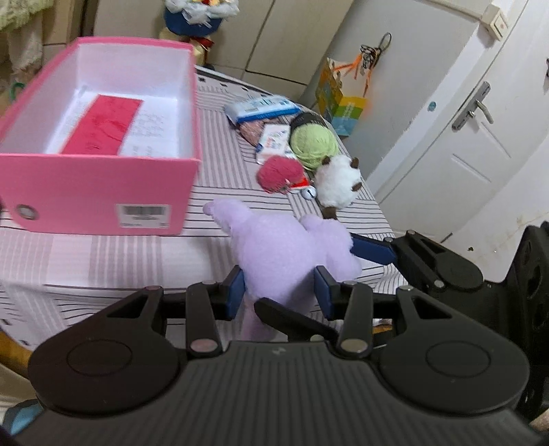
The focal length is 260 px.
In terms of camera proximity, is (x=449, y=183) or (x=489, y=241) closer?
(x=449, y=183)

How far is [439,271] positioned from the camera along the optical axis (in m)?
0.151

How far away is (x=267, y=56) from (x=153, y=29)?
529 mm

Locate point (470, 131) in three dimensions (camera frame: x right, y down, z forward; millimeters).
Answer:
(719, -298, 720)

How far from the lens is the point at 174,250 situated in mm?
250

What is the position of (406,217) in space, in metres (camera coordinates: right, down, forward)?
(0.610, 0.029, 1.104)

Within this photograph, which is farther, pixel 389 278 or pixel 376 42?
pixel 376 42

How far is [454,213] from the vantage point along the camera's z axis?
1168 millimetres

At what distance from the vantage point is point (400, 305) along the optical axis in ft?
0.268

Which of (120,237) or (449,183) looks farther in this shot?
(449,183)

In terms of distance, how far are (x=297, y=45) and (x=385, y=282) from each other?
1092 mm

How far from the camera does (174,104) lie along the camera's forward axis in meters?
0.392

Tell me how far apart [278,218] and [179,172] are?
8.5 centimetres

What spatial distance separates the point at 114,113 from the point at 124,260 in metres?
0.249

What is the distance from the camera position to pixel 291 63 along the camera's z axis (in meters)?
1.084

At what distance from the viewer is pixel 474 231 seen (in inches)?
49.06

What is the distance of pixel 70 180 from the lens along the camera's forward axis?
0.150m
